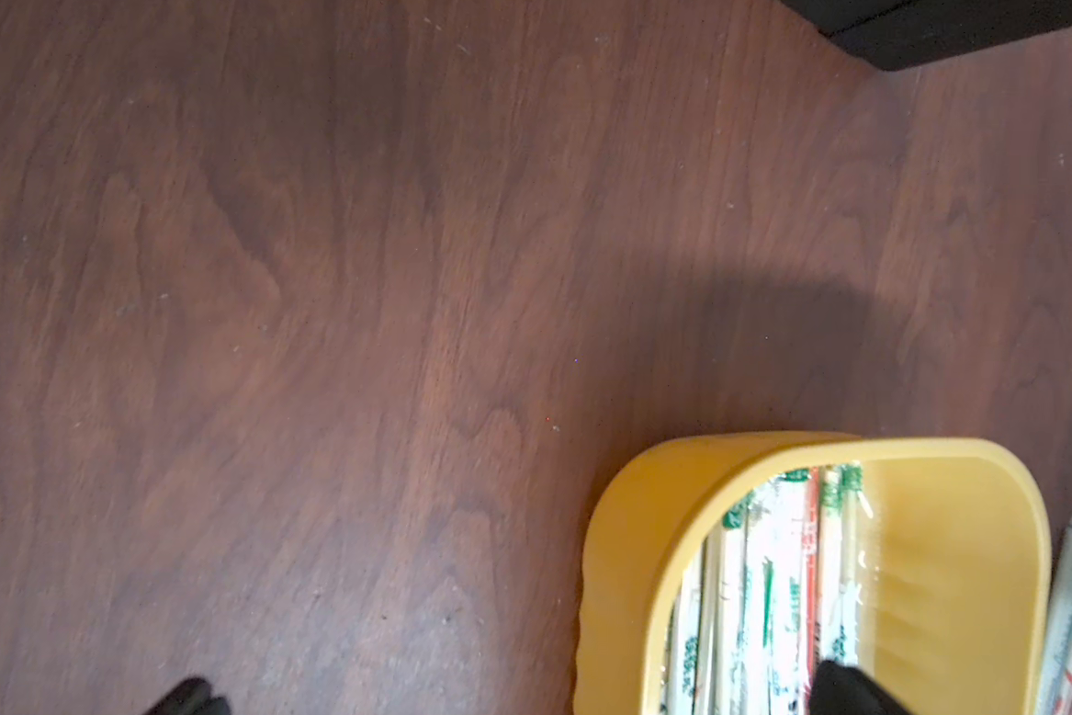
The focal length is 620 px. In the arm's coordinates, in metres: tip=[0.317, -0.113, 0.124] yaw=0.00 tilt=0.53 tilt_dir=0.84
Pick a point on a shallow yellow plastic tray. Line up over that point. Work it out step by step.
Shallow yellow plastic tray: at (953, 544)
Where the gripper would land: (401, 473)
Error right in the image ~ 0.205 m
Error up in the image ~ -0.038 m
Image right, in the arm's axes = (cos(yaw), sin(yaw)) = (cos(0.00), sin(0.00)) = (1.000, 0.000)
Image up, in the arm's axes = (-sin(yaw), cos(yaw)) = (0.000, 1.000)
Move = error right * image right + error up * image up = 0.205 * (1.000, 0.000) + (-0.038) * (0.000, 1.000) = (0.205, -0.038) m
New position = tip + move = (0.317, -0.113) + (0.205, -0.038) = (0.522, -0.151) m
Distance to move = sqrt(0.205**2 + (-0.038)**2) = 0.208 m
Lined up to begin with (within 0.02 m)? 0.208 >= 0.02, so no
